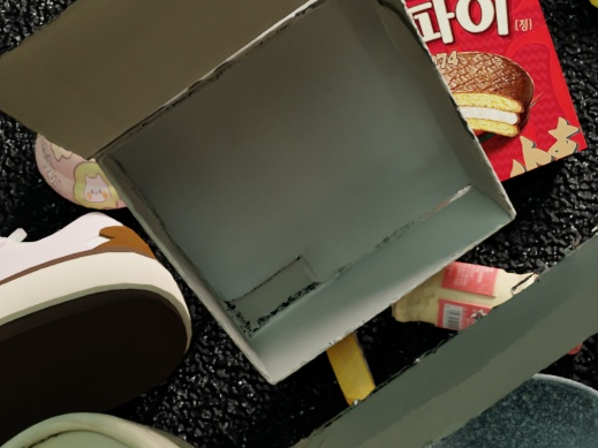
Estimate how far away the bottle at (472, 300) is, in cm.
59.1
